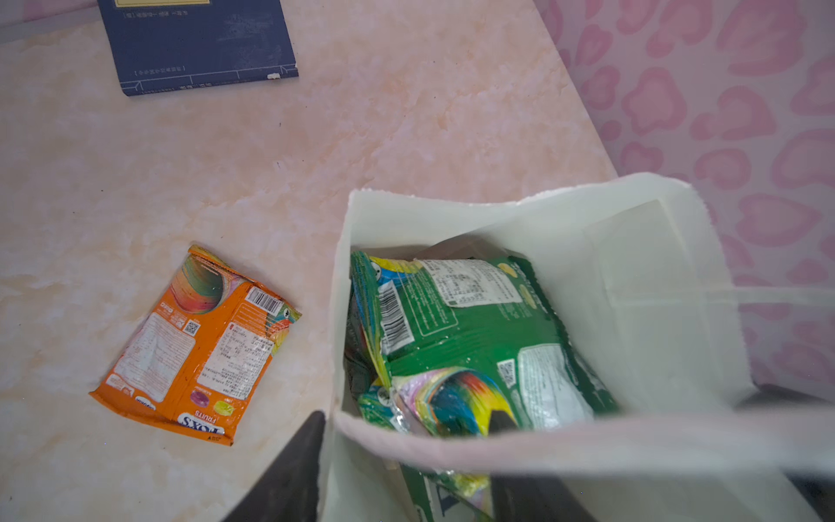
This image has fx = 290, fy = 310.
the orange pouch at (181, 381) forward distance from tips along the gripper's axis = 142 millimeters
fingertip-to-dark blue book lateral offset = left: 249 millimeters
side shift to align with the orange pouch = left: 212 millimeters
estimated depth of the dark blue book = 329 millimeters
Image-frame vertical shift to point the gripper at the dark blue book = up
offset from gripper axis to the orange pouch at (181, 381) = left: 212 millimeters and down: 133 millimeters
